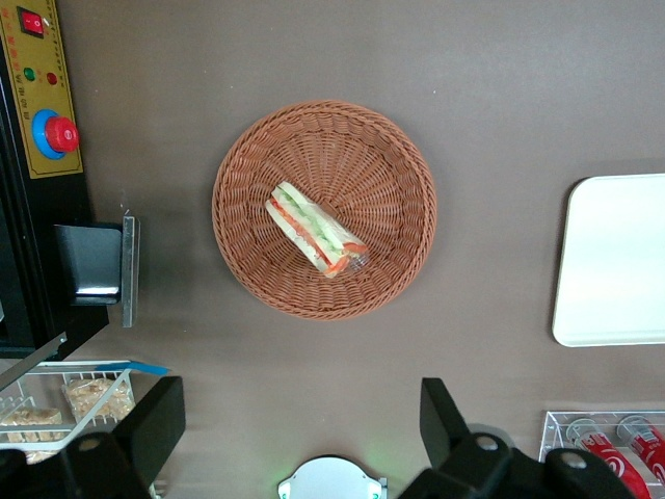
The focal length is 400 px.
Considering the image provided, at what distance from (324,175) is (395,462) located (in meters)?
0.53

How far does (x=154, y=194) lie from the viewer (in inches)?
22.73

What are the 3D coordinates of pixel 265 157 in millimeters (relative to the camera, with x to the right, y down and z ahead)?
(-94, -131, 541)

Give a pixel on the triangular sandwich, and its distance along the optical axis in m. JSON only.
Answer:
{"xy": [314, 230], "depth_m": 0.489}

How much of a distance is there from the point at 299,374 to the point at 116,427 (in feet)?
1.88

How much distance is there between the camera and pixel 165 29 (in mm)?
509

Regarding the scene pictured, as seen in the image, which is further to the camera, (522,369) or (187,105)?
(522,369)

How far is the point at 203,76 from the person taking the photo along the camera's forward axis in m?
0.53

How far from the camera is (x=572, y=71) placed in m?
0.51

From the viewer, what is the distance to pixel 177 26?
508 mm

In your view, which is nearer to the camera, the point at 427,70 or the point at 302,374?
the point at 427,70

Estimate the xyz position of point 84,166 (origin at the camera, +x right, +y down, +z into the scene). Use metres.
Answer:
(-0.355, -0.125, 0.567)

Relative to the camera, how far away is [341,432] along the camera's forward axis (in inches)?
27.72

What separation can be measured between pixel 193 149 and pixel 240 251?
155mm

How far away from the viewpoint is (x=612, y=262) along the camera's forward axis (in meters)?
0.59

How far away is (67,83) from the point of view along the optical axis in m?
0.51

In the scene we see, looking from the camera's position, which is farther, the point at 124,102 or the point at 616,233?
the point at 616,233

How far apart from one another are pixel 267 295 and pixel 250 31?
34.5 cm

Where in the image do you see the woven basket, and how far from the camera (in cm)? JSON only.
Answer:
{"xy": [390, 156], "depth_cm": 52.8}
